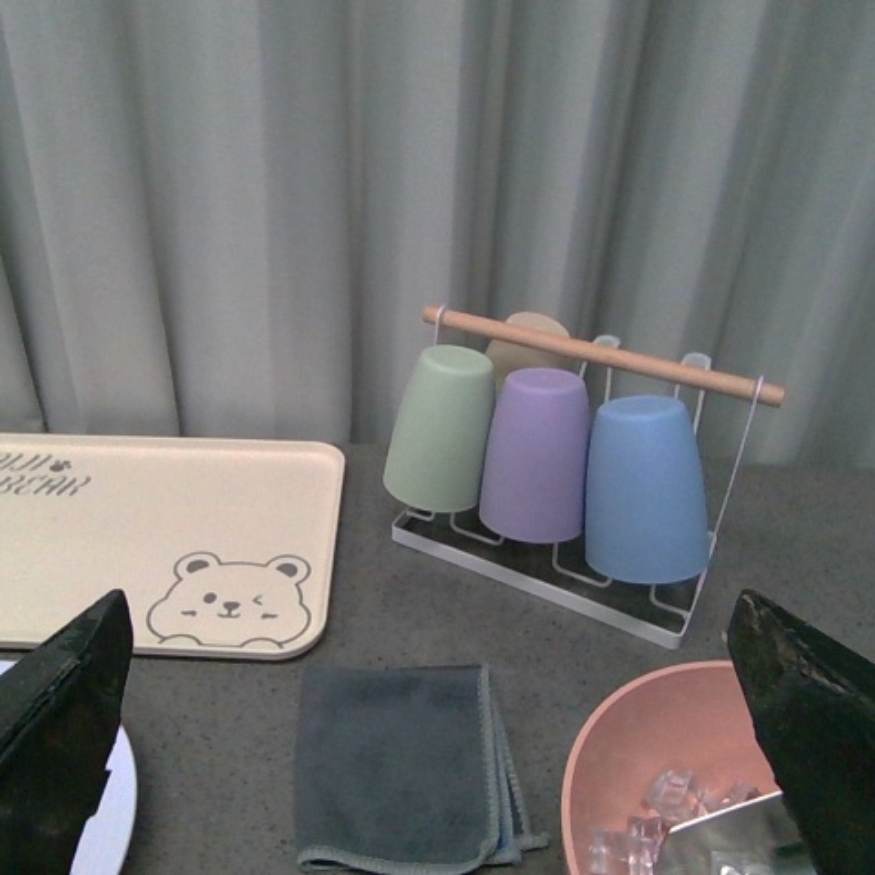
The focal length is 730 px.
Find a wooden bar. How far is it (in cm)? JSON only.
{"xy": [611, 356], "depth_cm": 50.6}
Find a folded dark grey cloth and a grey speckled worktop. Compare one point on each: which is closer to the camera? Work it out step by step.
Folded dark grey cloth: pixel (401, 766), depth ≈ 40.8 cm
Grey speckled worktop: pixel (866, 529), depth ≈ 61.9 cm
Compare the depths: 40.8 < 61.9
Closer to the camera: folded dark grey cloth
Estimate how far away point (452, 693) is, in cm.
44.7
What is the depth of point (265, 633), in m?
0.508
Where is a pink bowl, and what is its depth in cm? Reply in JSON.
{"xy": [648, 766], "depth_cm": 36.8}
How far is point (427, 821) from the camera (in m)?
0.381
